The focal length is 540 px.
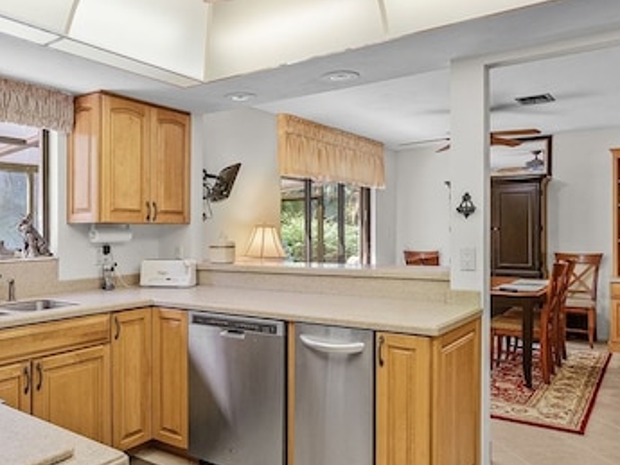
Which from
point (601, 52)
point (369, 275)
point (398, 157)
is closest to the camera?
point (369, 275)

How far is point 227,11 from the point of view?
286cm

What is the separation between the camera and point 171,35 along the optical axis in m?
2.78

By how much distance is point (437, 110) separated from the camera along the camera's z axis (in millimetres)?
5312

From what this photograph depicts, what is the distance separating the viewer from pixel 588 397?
436cm

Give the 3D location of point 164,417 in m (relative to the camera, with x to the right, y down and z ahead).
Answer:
(-0.82, 1.03, 2.94)

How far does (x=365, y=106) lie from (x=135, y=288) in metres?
2.77

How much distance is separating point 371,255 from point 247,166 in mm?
3001

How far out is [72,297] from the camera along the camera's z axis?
304 cm

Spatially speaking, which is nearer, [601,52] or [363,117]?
[601,52]

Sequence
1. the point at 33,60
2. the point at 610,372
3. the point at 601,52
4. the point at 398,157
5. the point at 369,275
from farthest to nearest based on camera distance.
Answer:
the point at 398,157 → the point at 610,372 → the point at 601,52 → the point at 369,275 → the point at 33,60

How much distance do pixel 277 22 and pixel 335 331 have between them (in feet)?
5.15

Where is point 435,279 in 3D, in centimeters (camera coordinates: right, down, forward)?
(63, 24, 288)

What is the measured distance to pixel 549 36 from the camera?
8.36 ft

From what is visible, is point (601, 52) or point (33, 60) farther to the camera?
point (601, 52)

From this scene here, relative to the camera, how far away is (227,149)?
14.7ft

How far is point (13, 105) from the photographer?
287 centimetres

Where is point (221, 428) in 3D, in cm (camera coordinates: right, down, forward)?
(-46, 100, 273)

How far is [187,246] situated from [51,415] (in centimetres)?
164

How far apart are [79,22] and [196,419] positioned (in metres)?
2.06

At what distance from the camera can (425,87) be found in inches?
175

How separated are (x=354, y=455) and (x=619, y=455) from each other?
1.85 metres

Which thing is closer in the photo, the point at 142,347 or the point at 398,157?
the point at 142,347
